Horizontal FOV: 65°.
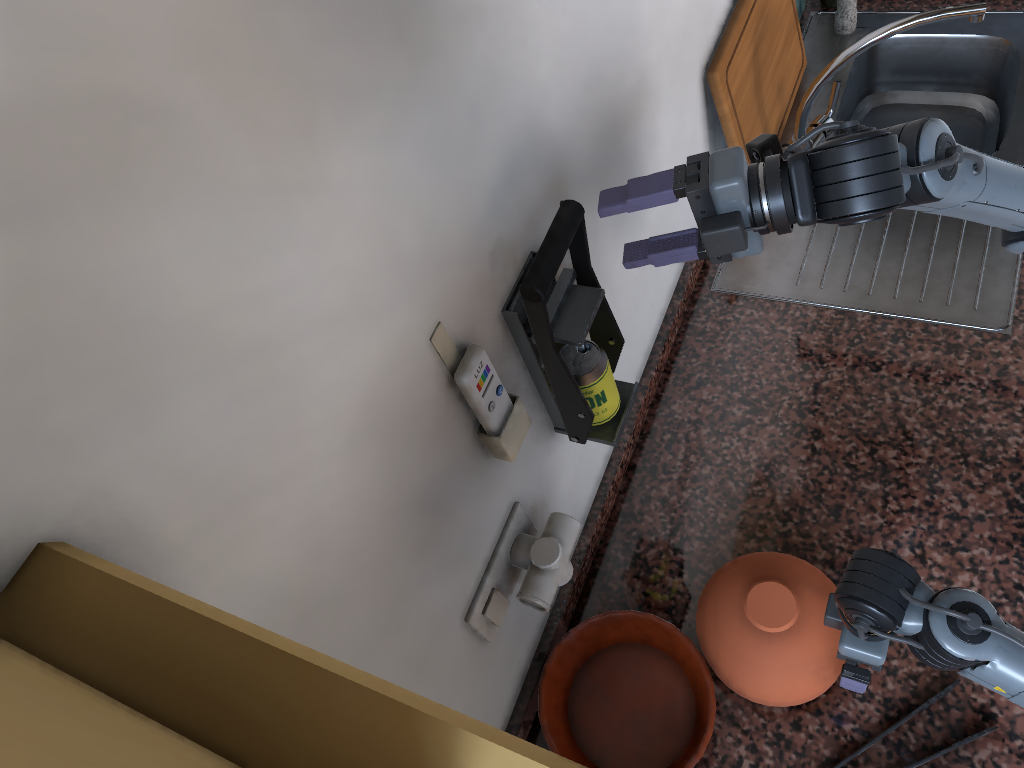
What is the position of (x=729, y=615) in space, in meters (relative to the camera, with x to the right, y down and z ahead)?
(0.287, 0.306, 1.059)

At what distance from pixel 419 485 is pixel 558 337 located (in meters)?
0.223

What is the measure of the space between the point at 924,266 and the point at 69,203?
53.10 inches

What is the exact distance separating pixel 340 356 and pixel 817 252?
1.096m

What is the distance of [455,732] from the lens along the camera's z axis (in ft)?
1.032

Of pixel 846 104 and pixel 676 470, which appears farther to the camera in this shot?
pixel 846 104

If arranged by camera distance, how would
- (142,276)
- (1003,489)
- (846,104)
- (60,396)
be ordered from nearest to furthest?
1. (60,396)
2. (142,276)
3. (1003,489)
4. (846,104)

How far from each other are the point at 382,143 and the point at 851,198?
0.383m

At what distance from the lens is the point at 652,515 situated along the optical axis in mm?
1268

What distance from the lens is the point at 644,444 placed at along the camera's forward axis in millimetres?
1339

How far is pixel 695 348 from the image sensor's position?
4.637 feet

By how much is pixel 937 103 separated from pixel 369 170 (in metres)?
1.622

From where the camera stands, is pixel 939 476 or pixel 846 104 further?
pixel 846 104

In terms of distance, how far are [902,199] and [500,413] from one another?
1.384ft

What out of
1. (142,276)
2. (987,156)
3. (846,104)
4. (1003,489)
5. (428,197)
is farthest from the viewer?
(846,104)

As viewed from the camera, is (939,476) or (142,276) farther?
(939,476)

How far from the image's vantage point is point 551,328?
2.674 ft

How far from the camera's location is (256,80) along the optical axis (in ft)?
1.630

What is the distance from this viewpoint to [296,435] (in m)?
0.596

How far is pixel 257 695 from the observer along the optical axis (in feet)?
1.131

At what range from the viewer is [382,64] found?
0.601 m

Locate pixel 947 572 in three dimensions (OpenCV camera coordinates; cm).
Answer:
(60.1, 26.0, 110.6)

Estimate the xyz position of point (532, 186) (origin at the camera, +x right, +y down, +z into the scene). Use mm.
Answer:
(22, -212, 860)
